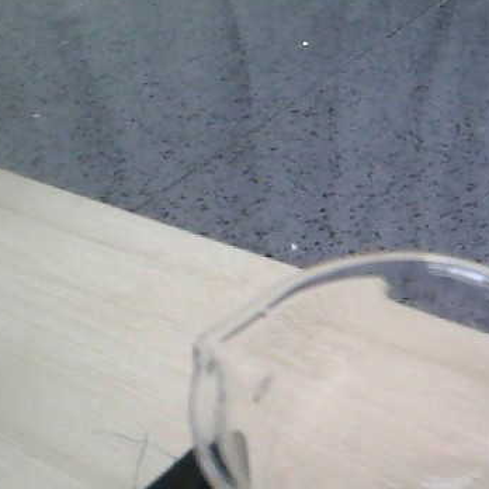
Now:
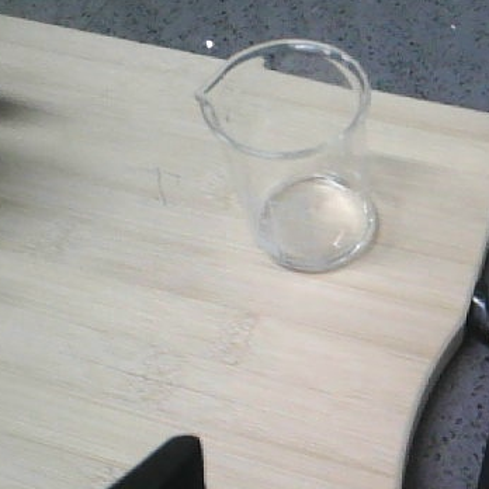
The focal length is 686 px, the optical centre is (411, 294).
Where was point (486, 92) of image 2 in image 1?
out of view
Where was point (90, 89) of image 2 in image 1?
[96, 289]
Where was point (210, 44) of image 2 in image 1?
[294, 247]
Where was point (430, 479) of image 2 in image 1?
out of view
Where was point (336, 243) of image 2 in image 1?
out of view
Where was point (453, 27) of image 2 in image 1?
out of view
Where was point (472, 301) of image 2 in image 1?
out of view
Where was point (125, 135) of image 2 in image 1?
[116, 369]
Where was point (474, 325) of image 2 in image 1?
out of view
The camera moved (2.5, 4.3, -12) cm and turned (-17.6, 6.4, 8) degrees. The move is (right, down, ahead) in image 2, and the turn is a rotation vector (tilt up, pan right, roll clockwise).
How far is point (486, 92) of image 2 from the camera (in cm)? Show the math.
In image 1: out of view, so can't triangulate
Depth ≈ 31.9 cm
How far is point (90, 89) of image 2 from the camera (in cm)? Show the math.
In image 1: (96, 289)
Lens distortion: small
Corrected for the turn = (96, 289) rotated by (17.6, -6.4, -8) degrees = (-31, 120)
Disparity in x = -31 - 90 = -121 px
Pixels from centre = -31 - 411 = -442 px
Depth = (focal length × move right - pixels from centre × move ahead) / disparity = (686 × 2.5 - (-442) × (-12)) / (-121) = (1715 - 5304) / (-121) = -3589 / (-121) = 29.7 cm
